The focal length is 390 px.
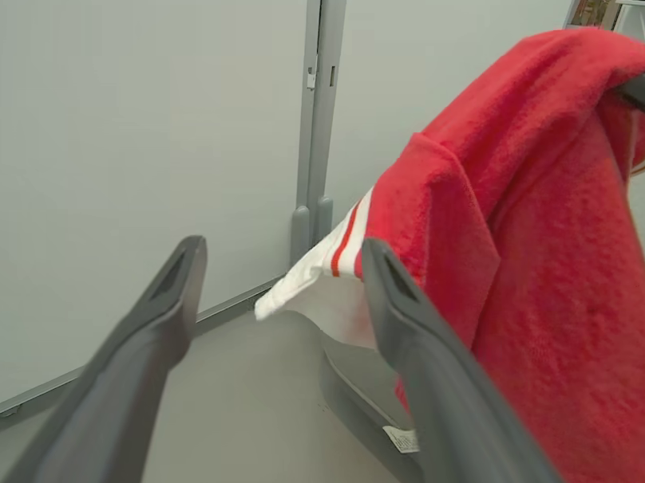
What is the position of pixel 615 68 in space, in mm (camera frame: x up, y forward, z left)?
(59, 141, -101)

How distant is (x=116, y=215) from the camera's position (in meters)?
0.523

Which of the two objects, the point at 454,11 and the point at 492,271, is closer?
the point at 492,271

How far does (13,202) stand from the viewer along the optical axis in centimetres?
42.1

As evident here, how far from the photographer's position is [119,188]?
1.671 feet

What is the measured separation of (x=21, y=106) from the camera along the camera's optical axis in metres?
0.386

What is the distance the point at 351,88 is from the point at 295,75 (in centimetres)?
14.1

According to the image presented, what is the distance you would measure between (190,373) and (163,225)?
0.293m

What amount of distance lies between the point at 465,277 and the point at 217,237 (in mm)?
554

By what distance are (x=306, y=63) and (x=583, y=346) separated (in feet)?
1.975

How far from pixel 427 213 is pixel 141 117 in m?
0.462

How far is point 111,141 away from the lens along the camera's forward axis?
1.554ft

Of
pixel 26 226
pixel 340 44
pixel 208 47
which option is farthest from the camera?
pixel 340 44

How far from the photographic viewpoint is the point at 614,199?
0.508 feet

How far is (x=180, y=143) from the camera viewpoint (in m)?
0.544

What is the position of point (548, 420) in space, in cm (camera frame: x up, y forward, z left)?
(-7.7, 17.9, -9.6)

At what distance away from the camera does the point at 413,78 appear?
0.854 m

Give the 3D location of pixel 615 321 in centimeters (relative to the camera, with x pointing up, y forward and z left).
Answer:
(-3.1, 16.0, -11.1)

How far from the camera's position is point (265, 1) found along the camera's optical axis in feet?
1.774

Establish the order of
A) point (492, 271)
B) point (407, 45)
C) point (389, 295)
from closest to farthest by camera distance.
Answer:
point (389, 295), point (492, 271), point (407, 45)

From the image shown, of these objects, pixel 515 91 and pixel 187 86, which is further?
pixel 187 86

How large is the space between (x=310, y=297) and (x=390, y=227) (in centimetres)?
5.3

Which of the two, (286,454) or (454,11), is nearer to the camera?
(286,454)
